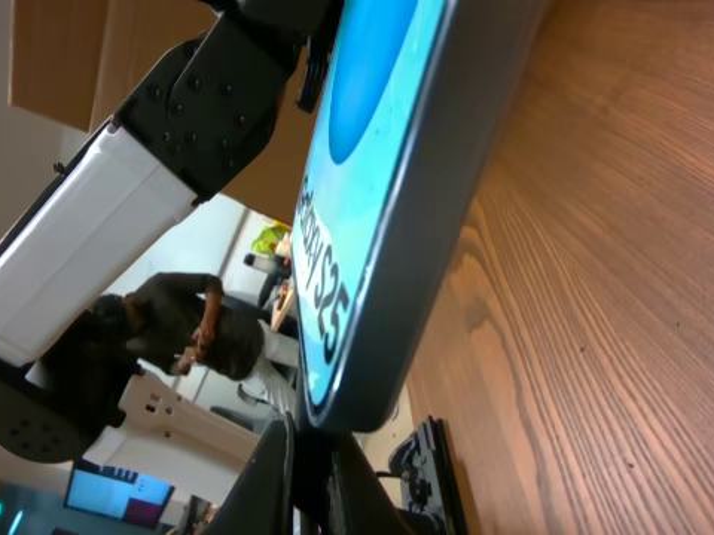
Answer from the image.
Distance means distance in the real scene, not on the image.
The segment joining point (231, 265) and point (188, 232) has a length of 0.27 meters.
Measured point to point, point (283, 376) and point (463, 381) are 1.81 meters apart.
In terms of distance to the camera, between point (12, 196) and point (23, 482) the larger belongs to point (23, 482).
Comparing how far point (188, 232) and point (463, 381) are from the camera, the farther is point (188, 232).
Measured from the camera, point (231, 265) is 2.43 meters away.
